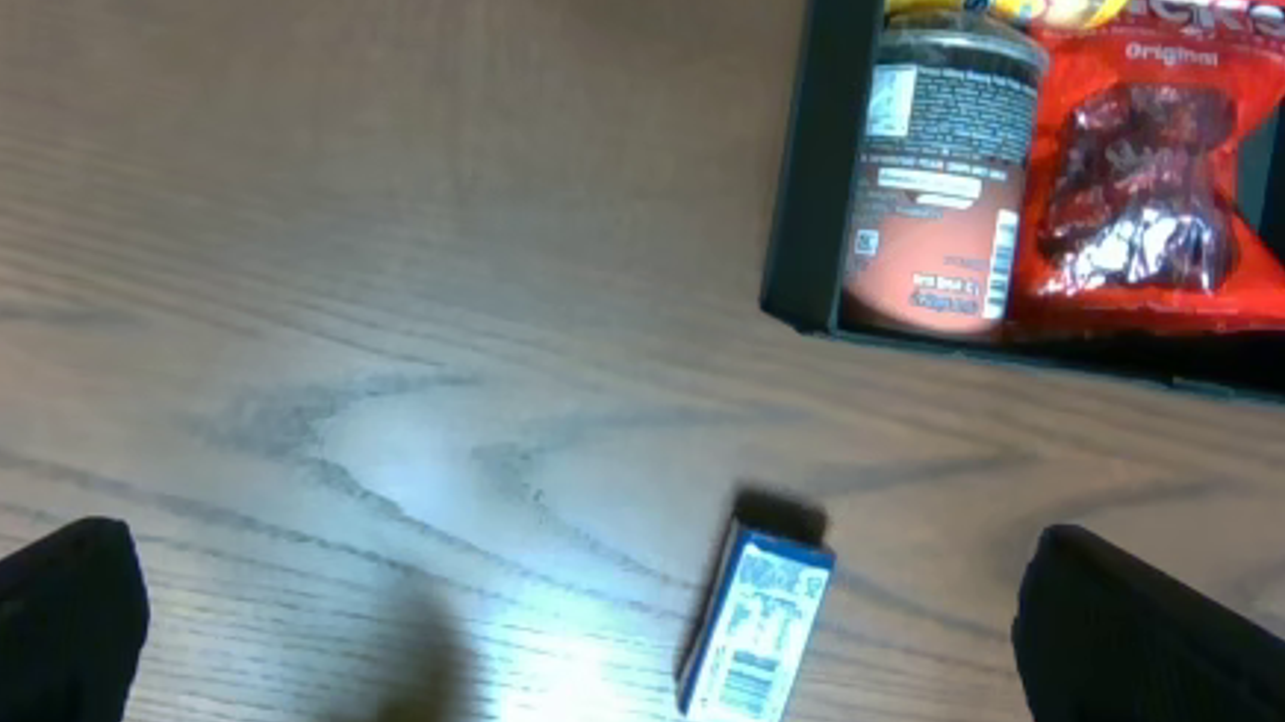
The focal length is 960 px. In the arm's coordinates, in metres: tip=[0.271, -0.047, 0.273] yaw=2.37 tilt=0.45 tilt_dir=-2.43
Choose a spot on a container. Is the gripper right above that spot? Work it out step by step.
Container: pixel (962, 69)
Spot straight below the gripper: (536, 314)
Offset right in the picture ≈ 0.136 m
Offset up in the picture ≈ 0.087 m
Picture right, in the arm's axes = (cos(yaw), sin(yaw)) = (cos(2.37), sin(2.37)) = (-0.717, 0.697)
Picture up, in the arm's axes = (-sin(yaw), cos(yaw)) = (-0.697, -0.717)
Move = offset right × picture right + offset up × picture up = 0.136 × (-0.717, 0.697) + 0.087 × (-0.697, -0.717) = (-0.158, 0.032) m
Target = tip + move = (0.271, -0.047) + (-0.158, 0.032) = (0.113, -0.015) m
Distance to move = √((-0.158)² + 0.032²) = 0.161 m
Lined up (within 0.02 m)? 0.161 ≥ 0.02, so no
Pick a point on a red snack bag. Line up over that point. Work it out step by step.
Red snack bag: pixel (1145, 260)
Spot straight below the gripper: (536, 314)
Offset right in the picture ≈ 0.214 m
Offset up in the picture ≈ 0.025 m
Picture right, in the arm's axes = (cos(yaw), sin(yaw)) = (cos(2.37), sin(2.37)) = (-0.717, 0.697)
Picture up, in the arm's axes = (-sin(yaw), cos(yaw)) = (-0.697, -0.717)
Move = offset right × picture right + offset up × picture up = 0.214 × (-0.717, 0.697) + 0.025 × (-0.697, -0.717) = (-0.171, 0.131) m
Target = tip + move = (0.271, -0.047) + (-0.171, 0.131) = (0.100, 0.084) m
Distance to move = √((-0.171)² + 0.131²) = 0.215 m
Already lined up (within 0.02 m)? 0.215 ≥ 0.02, so no
